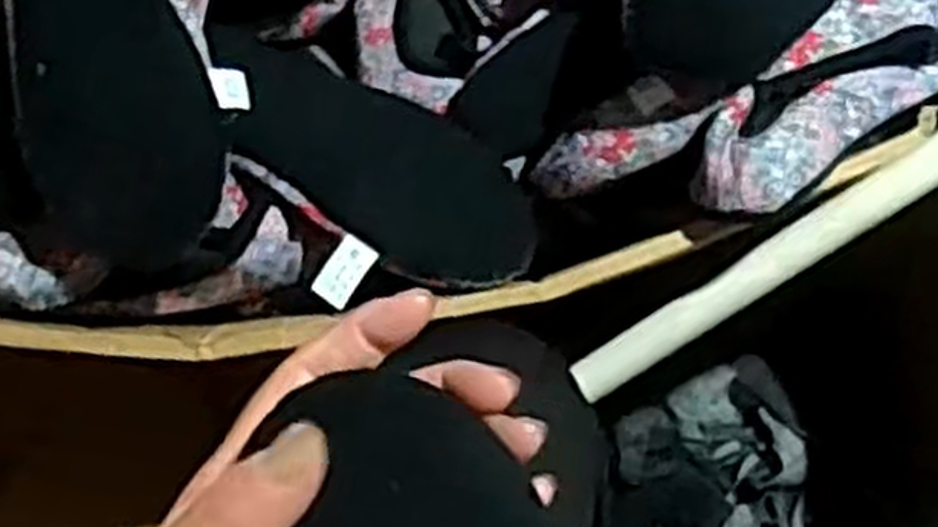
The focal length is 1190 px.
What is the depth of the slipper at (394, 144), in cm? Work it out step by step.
Edges: (214, 45), (535, 252)
Real size across the view ≈ 25.5 cm
Apparent size = sqrt((535 - 214)^2 + (252 - 45)^2) = 382 px
Depth = focal length * real size / apparent size = 1190 * 25.5 / 382 = 79.4 cm
